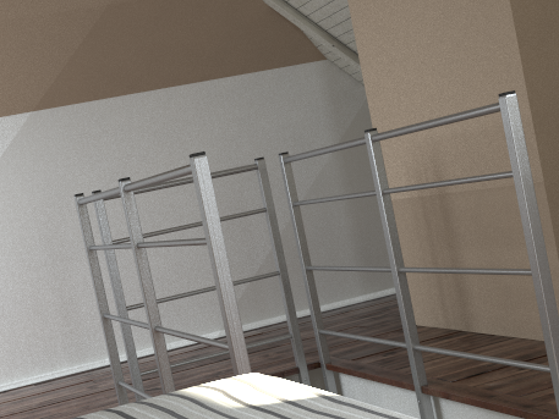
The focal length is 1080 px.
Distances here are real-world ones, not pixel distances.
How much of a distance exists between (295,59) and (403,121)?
1.43 metres

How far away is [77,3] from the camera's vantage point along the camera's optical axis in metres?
4.98

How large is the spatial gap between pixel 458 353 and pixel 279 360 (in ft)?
4.46

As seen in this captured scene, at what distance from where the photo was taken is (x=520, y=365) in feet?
9.33

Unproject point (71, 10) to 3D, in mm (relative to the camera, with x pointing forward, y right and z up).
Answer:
(4988, -967, 924)

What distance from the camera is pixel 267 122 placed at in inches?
221

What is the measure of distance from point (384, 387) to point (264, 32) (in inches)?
92.2

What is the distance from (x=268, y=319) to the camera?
18.2 feet

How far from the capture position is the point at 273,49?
5577 millimetres

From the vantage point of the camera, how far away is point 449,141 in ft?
13.3

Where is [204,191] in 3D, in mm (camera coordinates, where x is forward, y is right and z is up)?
(2383, -166, 40)

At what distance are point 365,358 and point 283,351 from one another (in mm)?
622

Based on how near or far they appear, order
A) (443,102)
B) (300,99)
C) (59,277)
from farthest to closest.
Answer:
(300,99)
(59,277)
(443,102)

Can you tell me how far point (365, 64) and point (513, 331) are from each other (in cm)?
133

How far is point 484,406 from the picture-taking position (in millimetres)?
3056

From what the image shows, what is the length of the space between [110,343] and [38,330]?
1.44 meters

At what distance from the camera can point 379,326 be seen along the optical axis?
4764 millimetres

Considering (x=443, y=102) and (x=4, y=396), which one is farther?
(x=4, y=396)

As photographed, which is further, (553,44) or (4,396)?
(4,396)

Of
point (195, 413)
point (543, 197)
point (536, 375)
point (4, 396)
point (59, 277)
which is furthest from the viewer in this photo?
point (59, 277)

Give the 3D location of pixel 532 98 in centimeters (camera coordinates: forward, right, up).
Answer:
(357, 82, 36)

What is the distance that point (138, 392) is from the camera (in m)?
3.53

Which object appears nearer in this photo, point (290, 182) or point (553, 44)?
point (553, 44)
